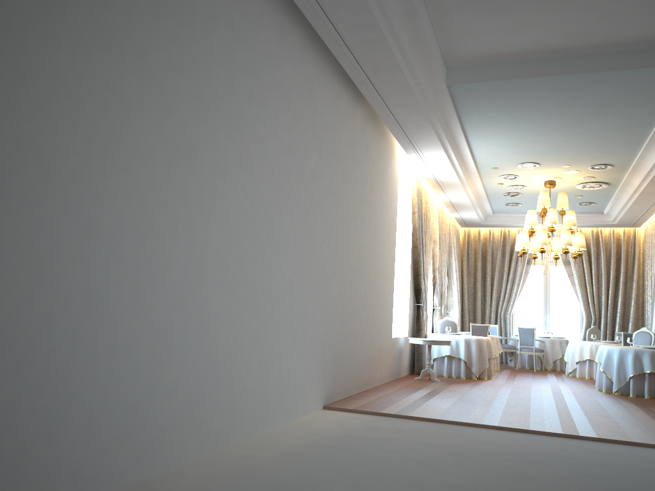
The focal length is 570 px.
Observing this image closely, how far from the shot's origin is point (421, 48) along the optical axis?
262 inches

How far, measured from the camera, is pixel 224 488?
364 centimetres

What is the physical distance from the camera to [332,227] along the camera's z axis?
23.5 feet

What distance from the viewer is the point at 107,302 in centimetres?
341

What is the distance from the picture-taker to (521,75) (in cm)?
744

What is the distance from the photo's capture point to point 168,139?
156 inches

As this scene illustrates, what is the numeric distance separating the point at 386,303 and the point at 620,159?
527 cm

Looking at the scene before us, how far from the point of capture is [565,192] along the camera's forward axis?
13446mm

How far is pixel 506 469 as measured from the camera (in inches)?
178

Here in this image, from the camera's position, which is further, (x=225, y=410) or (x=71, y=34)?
(x=225, y=410)

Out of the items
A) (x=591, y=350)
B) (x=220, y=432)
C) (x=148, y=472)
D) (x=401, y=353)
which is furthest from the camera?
(x=591, y=350)

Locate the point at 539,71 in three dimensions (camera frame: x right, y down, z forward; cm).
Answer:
(276, -226, 737)

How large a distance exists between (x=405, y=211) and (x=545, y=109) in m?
4.01

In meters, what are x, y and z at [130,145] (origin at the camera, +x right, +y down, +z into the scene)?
(-1.24, -0.63, 3.59)

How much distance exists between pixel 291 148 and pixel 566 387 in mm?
7780

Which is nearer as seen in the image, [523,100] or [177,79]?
[177,79]

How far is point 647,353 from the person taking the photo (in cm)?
988

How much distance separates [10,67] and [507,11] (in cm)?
530

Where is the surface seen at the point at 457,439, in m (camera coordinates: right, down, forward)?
(1.28, 1.91, 5.57)

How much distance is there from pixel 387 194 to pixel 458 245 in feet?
26.1

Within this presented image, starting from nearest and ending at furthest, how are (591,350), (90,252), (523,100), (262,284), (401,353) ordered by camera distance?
(90,252)
(262,284)
(523,100)
(401,353)
(591,350)

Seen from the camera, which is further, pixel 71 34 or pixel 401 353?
pixel 401 353

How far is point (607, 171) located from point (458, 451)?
8.53 meters
